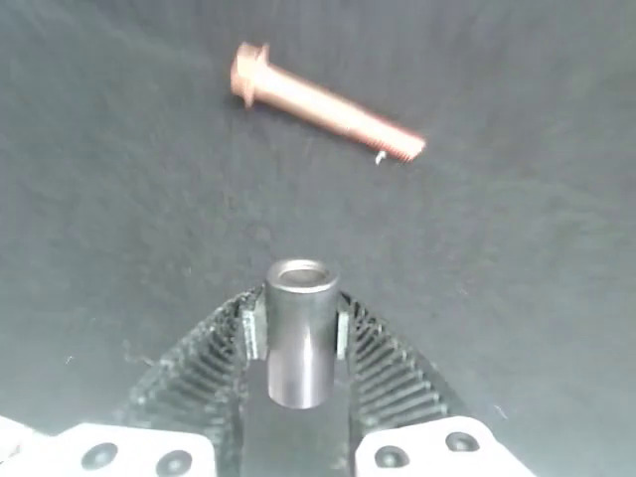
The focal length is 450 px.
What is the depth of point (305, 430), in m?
0.24
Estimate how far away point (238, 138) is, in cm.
19.3
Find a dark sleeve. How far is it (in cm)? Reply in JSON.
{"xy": [300, 339], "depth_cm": 12.1}
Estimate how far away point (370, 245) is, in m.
0.21
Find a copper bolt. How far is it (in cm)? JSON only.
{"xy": [323, 99], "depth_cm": 17.6}
